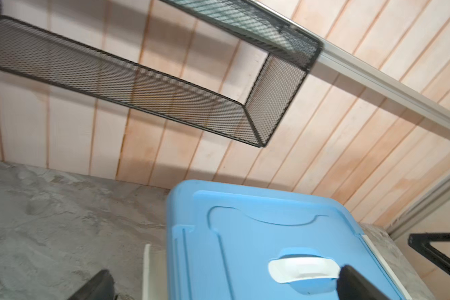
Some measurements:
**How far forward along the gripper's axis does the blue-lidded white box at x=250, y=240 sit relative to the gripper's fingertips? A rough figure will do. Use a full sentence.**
In the gripper's forward direction, the gap from the tips to the blue-lidded white box at x=250, y=240 measures 5 inches.

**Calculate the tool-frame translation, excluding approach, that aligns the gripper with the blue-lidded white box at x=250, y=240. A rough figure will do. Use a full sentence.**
Aligning the claw with the blue-lidded white box at x=250, y=240 in gripper coordinates takes 1 inch right and 5 inches down.

